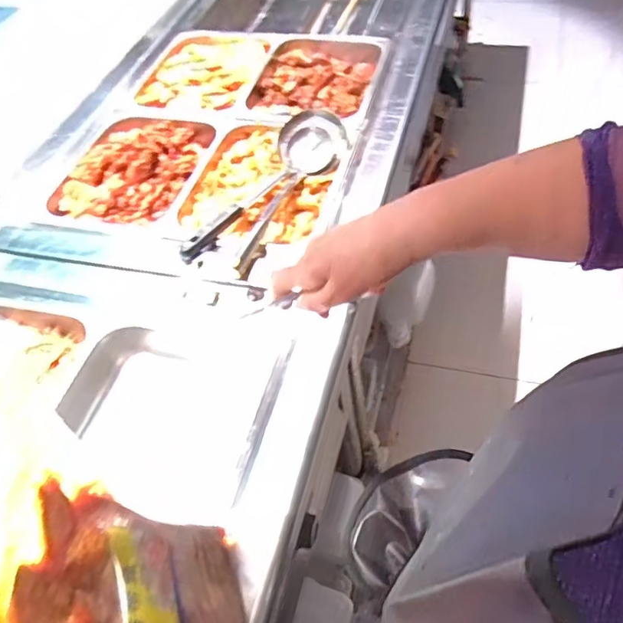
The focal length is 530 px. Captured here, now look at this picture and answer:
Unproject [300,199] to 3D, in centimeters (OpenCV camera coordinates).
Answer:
(-1.8, -19.0, 92.0)

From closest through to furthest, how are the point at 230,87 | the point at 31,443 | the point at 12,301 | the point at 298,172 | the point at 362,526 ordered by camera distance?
the point at 362,526 < the point at 31,443 < the point at 12,301 < the point at 298,172 < the point at 230,87

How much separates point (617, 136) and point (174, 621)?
0.463 m

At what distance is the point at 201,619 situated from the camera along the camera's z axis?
41.6cm

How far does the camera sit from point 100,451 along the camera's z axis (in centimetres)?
74.3

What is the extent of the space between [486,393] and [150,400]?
1.082 m

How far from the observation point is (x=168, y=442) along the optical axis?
0.754 metres

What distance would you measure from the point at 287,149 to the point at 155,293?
1.173 feet

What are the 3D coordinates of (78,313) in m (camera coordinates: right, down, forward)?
(-0.341, 0.003, 0.808)

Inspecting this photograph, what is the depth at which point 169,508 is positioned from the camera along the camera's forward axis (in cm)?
72.0

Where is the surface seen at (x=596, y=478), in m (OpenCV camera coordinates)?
(0.107, 0.063, 0.192)

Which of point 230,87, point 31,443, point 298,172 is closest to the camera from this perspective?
point 31,443

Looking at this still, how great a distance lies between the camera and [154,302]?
30.75 inches

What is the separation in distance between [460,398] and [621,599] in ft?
4.725

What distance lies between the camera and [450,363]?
5.103 ft

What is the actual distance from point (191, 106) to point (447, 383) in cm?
100.6

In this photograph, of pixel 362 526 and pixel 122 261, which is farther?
pixel 122 261

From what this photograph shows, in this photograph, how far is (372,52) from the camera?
1.157 meters

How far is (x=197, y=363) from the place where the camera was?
772 mm

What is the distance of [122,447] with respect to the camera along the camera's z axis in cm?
74.6

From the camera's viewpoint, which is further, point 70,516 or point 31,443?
point 31,443

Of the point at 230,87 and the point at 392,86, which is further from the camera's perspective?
the point at 230,87

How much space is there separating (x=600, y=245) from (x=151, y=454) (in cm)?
61.3
